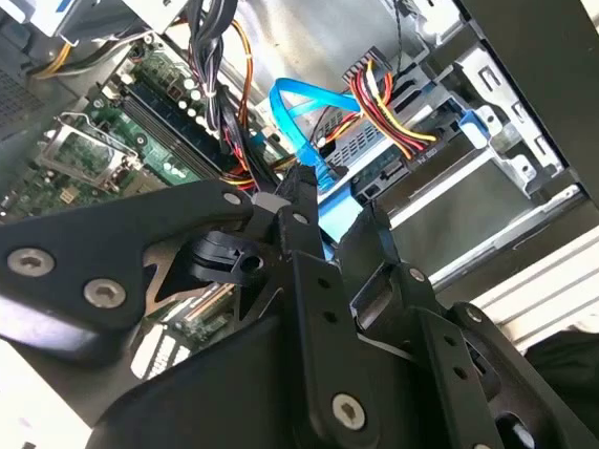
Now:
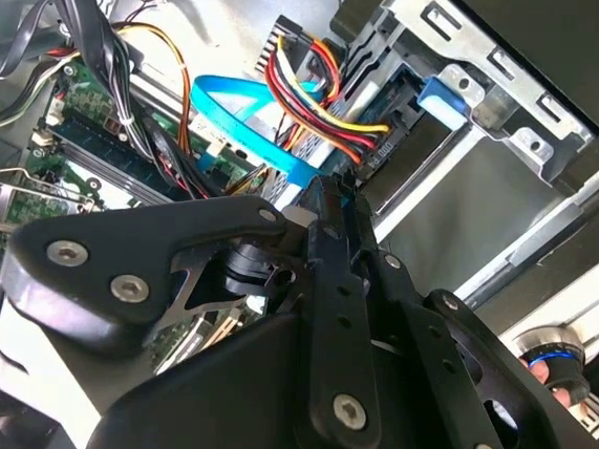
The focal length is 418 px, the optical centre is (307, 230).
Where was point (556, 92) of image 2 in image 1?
[547, 136]
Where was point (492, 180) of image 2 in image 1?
[480, 191]
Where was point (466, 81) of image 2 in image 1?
[492, 117]
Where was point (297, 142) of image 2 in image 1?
[340, 136]
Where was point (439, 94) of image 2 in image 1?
[474, 123]
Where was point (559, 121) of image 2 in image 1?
[545, 154]
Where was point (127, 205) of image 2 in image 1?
[166, 162]
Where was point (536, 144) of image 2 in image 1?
[526, 167]
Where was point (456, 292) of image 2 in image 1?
[454, 262]
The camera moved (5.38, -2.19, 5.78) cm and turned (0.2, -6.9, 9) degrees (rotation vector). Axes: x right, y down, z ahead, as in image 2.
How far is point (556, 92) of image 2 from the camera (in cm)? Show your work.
Same point in image 1: (547, 136)
Lens distortion: small
Without the rotation = (547, 136) rotated by (-0.2, 6.9, -9) degrees = (599, 87)
Disparity in x = 599 - 556 = 43 px
Pixels from centre = 599 - 307 = 292 px
Depth = (focal length * move right - pixels from centre * move ahead) / disparity = (418 * 5.38 - 292 * 5.78) / 43 = (2248.84 - 1687.76) / 43 = 561.08 / 43 = 13.0 cm
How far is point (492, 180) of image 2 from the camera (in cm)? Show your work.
Same point in image 1: (480, 191)
Lens distortion: small
Without the rotation = (480, 191) rotated by (-0.2, 6.9, -9) degrees = (533, 158)
Disparity in x = 533 - 492 = 41 px
Pixels from centre = 533 - 307 = 226 px
Depth = (focal length * move right - pixels from centre * move ahead) / disparity = (418 * 5.38 - 226 * 5.78) / 41 = (2248.84 - 1306.28) / 41 = 942.56 / 41 = 23.0 cm
